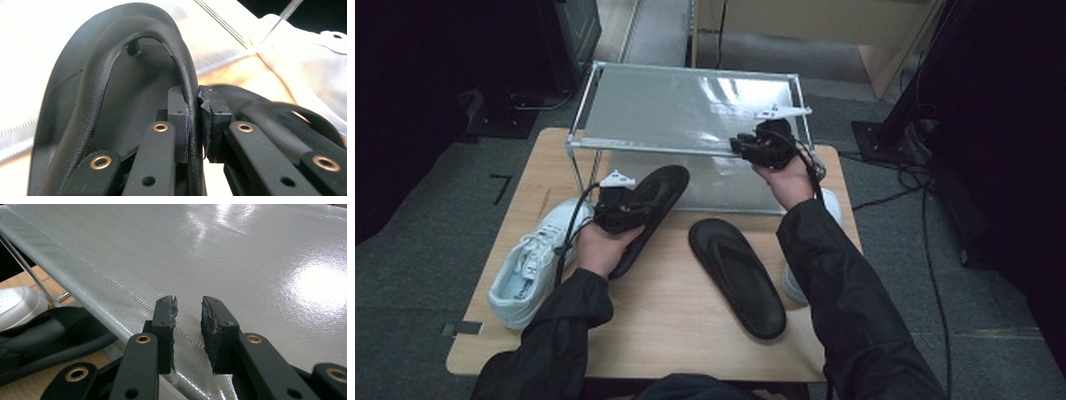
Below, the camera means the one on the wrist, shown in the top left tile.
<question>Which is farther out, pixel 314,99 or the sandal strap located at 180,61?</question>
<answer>Pixel 314,99.</answer>
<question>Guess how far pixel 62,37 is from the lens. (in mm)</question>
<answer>Around 242 millimetres.</answer>
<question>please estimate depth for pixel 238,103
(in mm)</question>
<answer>Around 239 millimetres.</answer>
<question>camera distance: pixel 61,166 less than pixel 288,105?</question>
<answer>Yes.</answer>
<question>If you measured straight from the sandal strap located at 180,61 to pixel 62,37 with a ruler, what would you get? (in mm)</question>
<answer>Around 223 millimetres.</answer>
